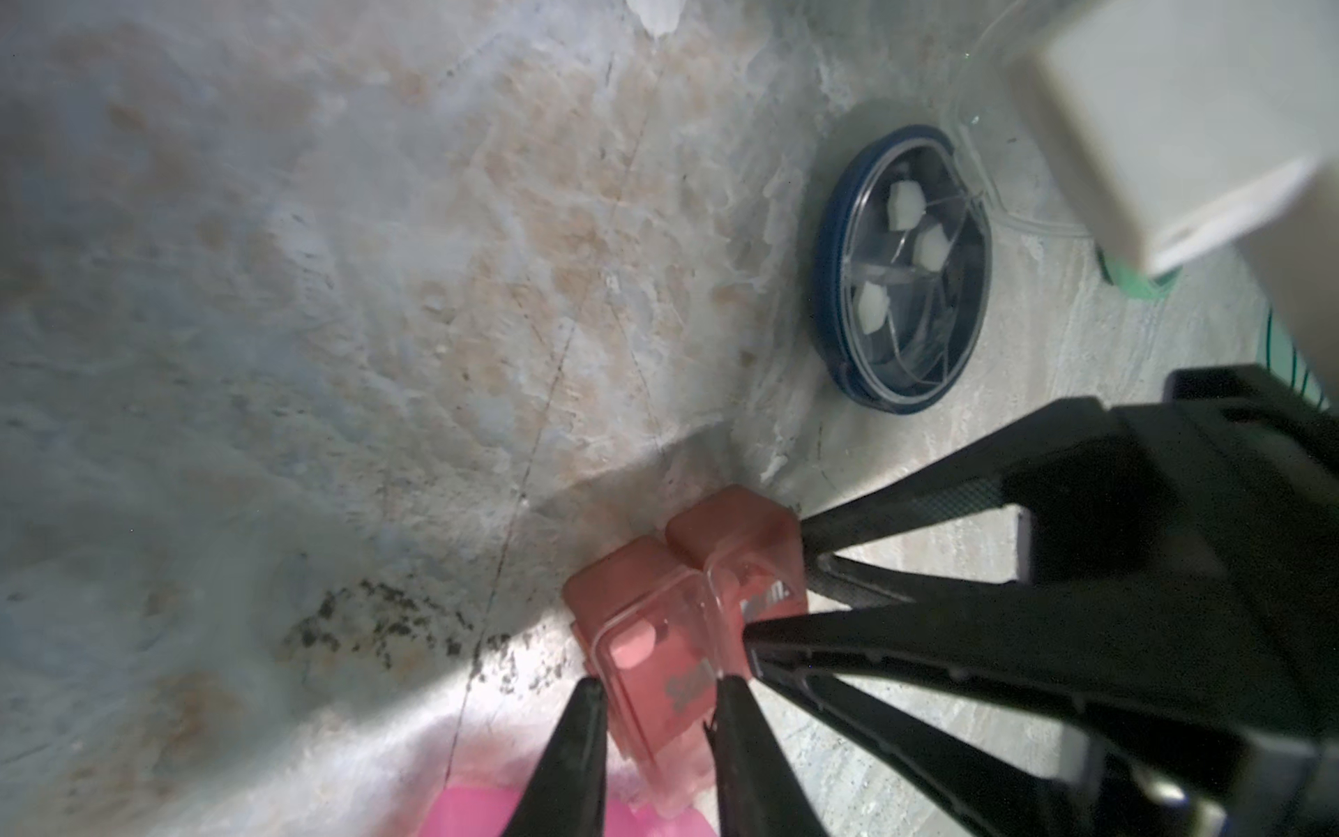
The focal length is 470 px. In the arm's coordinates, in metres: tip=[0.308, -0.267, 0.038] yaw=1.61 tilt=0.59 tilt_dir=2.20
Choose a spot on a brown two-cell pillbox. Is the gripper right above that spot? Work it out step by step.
Brown two-cell pillbox: at (651, 674)
Where the gripper would land: (639, 659)
Offset right in the picture ≈ 0.003 m
Offset up in the picture ≈ -0.004 m
Picture right, in the arm's axes = (cos(yaw), sin(yaw)) = (cos(1.61), sin(1.61)) = (-0.039, 0.999)
Picture up, in the arm's axes = (-sin(yaw), cos(yaw)) = (-0.999, -0.039)
Move = offset right · picture right + offset up · picture up = 0.003 · (-0.039, 0.999) + (-0.004) · (-0.999, -0.039) = (0.004, 0.003) m
Target = tip + move = (0.308, -0.267) + (0.004, 0.003) = (0.312, -0.264) m
Length of the move = √(0.004² + 0.003²) = 0.005 m
Lined up (within 0.02 m)? 0.005 < 0.02, so yes
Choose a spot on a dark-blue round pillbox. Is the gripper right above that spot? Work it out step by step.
Dark-blue round pillbox: at (903, 269)
Where the gripper would land: (639, 659)
Offset right in the picture ≈ 0.091 m
Offset up in the picture ≈ 0.085 m
Picture right, in the arm's axes = (cos(yaw), sin(yaw)) = (cos(1.61), sin(1.61)) = (-0.039, 0.999)
Picture up, in the arm's axes = (-sin(yaw), cos(yaw)) = (-0.999, -0.039)
Move = offset right · picture right + offset up · picture up = 0.091 · (-0.039, 0.999) + 0.085 · (-0.999, -0.039) = (-0.088, 0.088) m
Target = tip + move = (0.308, -0.267) + (-0.088, 0.088) = (0.220, -0.179) m
Length of the move = √((-0.088)² + 0.088²) = 0.124 m
Lined up (within 0.02 m)? 0.124 ≥ 0.02, so no
